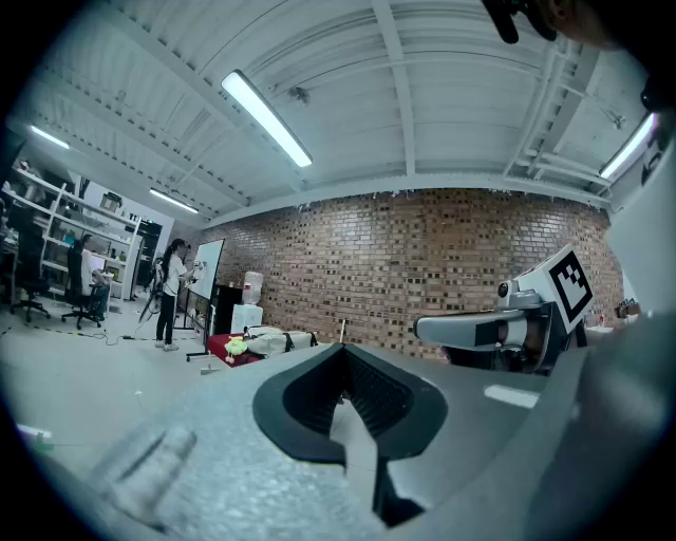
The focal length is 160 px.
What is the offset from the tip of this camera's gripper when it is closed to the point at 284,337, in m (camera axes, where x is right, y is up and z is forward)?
(-0.288, -0.303, 0.628)

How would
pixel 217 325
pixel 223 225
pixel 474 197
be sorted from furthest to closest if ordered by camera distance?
pixel 223 225
pixel 217 325
pixel 474 197

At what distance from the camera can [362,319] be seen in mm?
1596

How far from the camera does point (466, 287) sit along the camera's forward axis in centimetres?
128.2

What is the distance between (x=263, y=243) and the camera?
2421 mm

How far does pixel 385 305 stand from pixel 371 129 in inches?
74.95

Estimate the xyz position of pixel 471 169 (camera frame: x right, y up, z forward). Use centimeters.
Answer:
(176.2, 130.9, 158.6)

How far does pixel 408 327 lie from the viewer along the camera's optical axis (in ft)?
4.634

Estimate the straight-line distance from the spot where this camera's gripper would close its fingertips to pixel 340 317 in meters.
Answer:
1.653

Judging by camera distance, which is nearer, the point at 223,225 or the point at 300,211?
the point at 300,211

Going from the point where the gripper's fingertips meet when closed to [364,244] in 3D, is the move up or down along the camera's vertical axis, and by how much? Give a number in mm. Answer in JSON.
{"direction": "up", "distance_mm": 303}

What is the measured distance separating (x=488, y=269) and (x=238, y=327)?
287.0 centimetres

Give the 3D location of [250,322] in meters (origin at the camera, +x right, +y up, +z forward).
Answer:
(-1.130, -0.710, 1.800)

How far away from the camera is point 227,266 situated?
2713mm

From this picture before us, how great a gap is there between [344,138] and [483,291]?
2.198 metres

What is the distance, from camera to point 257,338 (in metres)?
0.754

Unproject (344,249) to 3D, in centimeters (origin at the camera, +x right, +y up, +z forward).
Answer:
(5.1, 19.7, 185.0)

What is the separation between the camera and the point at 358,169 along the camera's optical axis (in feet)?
6.711

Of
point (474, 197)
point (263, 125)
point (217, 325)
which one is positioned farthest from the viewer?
point (217, 325)

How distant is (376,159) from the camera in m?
1.830

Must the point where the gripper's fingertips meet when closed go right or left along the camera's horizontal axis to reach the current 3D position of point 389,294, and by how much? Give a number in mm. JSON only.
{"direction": "right", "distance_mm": 481}

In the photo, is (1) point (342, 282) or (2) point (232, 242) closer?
(1) point (342, 282)

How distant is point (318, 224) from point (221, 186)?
7.086 feet

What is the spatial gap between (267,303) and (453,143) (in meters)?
3.130

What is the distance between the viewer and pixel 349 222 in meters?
1.913

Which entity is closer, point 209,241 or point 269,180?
point 269,180

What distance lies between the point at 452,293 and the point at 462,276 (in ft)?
0.629
